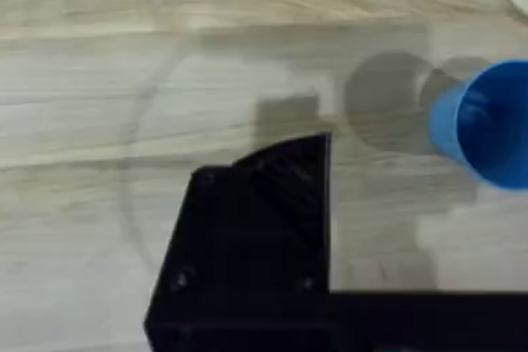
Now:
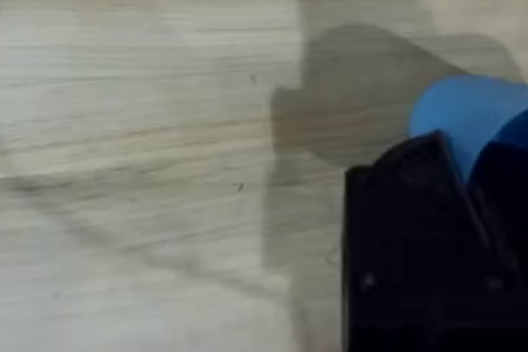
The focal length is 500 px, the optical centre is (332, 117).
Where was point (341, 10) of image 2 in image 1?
[370, 42]
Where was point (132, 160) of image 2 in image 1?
[232, 144]
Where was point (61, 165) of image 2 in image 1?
[186, 147]
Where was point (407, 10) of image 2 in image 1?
[415, 41]
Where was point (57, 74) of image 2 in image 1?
[189, 86]
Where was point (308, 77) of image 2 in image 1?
[349, 87]
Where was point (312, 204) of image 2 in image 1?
[354, 179]
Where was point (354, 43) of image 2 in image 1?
[379, 64]
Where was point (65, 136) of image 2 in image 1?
[190, 127]
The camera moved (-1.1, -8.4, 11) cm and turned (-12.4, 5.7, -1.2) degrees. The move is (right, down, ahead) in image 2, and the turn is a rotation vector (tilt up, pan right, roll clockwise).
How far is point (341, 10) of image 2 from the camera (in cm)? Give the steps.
In image 1: (370, 42)
Lens distortion: small
Corrected for the turn = (370, 42) rotated by (12.4, -5.7, 1.2) degrees = (324, -74)
Disparity in y = -74 − 10 = -84 px
Pixels from centre = -74 − 117 = -191 px
Depth = (focal length × move down − pixels from centre × move ahead) ÷ disparity = (500 × (-8.4) − (-191) × 11) ÷ (-84) = (-4200 − (-2101)) ÷ (-84) = -2099 ÷ (-84) = 25.0 cm
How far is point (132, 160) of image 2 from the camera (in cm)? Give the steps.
In image 1: (232, 144)
Lens distortion: small
Corrected for the turn = (232, 144) rotated by (12.4, -5.7, 1.2) degrees = (178, 32)
Disparity in y = 32 − 160 = -128 px
Pixels from centre = 32 − 117 = -85 px
Depth = (focal length × move down − pixels from centre × move ahead) ÷ disparity = (500 × (-8.4) − (-85) × 11) ÷ (-128) = (-4200 − (-935)) ÷ (-128) = -3265 ÷ (-128) = 25.5 cm
